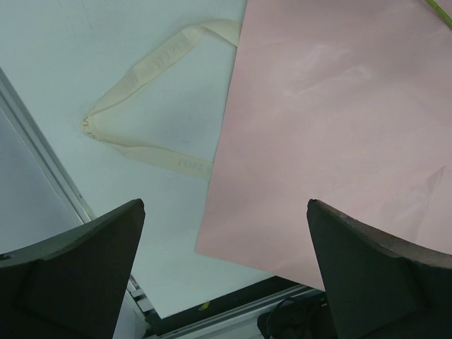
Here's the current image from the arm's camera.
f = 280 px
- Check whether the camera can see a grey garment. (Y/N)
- N
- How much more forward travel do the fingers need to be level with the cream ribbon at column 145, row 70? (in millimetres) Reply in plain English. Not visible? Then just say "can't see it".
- About 225 millimetres, forward only.
